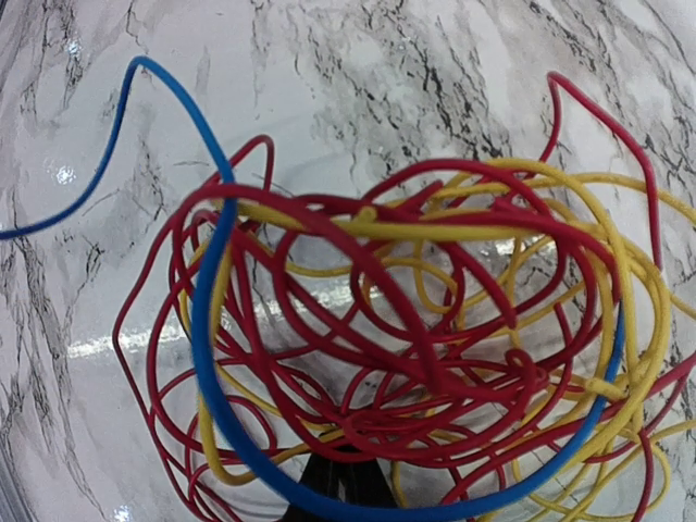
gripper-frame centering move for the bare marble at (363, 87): 0.6 centimeters right, 8.8 centimeters up.
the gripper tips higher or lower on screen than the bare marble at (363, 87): Lower.
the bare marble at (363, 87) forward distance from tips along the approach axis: 4.9 centimeters.
